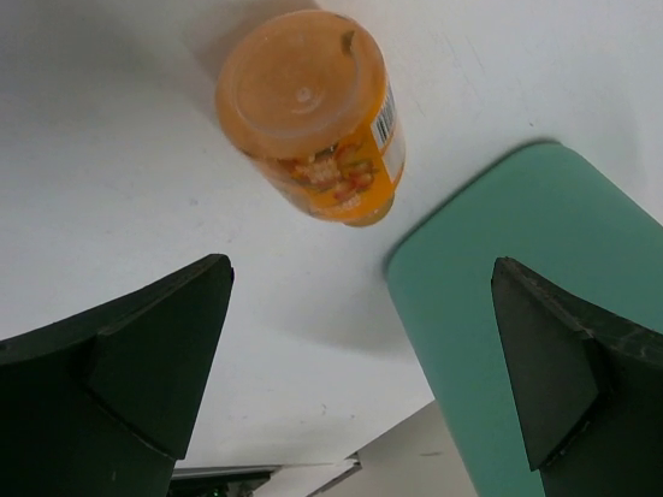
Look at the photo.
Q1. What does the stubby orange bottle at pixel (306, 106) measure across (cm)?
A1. The stubby orange bottle at pixel (306, 106): about 5.8cm.

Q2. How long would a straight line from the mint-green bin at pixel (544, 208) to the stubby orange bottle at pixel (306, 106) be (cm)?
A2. ~19.3cm

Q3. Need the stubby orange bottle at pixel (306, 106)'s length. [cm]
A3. I'd say 8.4cm.

